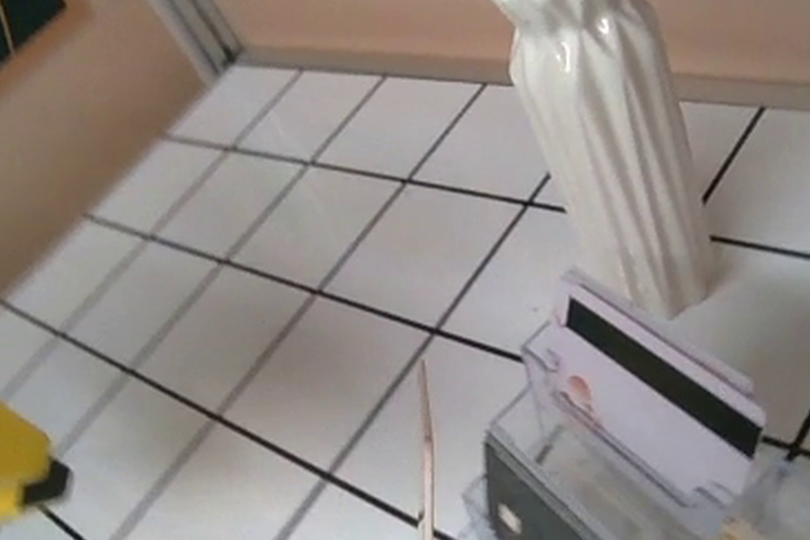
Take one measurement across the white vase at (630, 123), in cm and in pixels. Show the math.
Physical span ≈ 5.6 cm
Opposite edges: (544, 156), (679, 105)
Apparent span = √((679 - 544)² + (156 - 105)²) = 144 px
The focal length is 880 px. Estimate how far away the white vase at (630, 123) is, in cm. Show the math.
Depth = focal length × physical span / apparent span = 880 × 5.6 / 144 = 34.2 cm
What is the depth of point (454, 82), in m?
0.63
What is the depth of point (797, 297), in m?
0.40
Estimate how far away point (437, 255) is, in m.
0.52
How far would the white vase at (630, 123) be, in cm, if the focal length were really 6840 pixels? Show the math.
Depth = focal length × physical span / apparent span = 6840 × 5.6 / 144 = 266.0 cm
